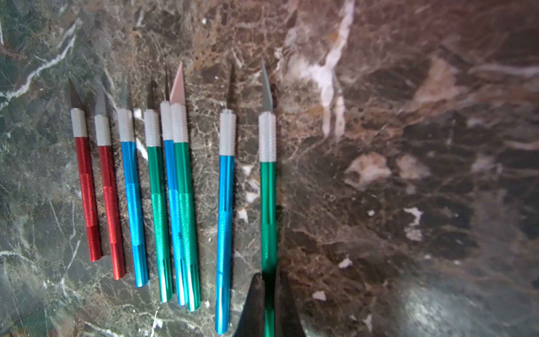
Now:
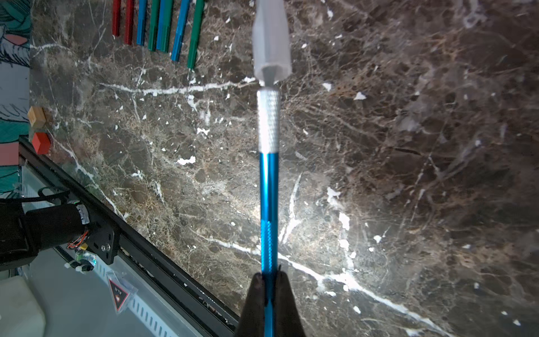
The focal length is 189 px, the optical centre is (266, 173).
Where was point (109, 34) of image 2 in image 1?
[87, 251]
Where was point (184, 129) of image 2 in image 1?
out of view
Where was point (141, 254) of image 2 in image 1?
out of view
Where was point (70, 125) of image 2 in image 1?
out of view
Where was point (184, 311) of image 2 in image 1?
out of view
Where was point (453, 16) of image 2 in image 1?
out of view
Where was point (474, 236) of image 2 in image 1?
out of view
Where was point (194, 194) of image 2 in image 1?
out of view
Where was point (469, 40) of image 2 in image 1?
out of view
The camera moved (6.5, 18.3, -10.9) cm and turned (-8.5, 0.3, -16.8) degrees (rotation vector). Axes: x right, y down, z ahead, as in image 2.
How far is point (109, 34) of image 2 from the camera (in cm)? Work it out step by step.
Match in image 1: (87, 251)
Lens distortion: small, but non-square pixels can throw off triangulation
Estimated depth ≈ 28.1 cm
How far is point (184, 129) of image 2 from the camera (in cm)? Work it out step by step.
Match in image 1: out of view, so can't triangulate
Estimated depth ≈ 23.8 cm
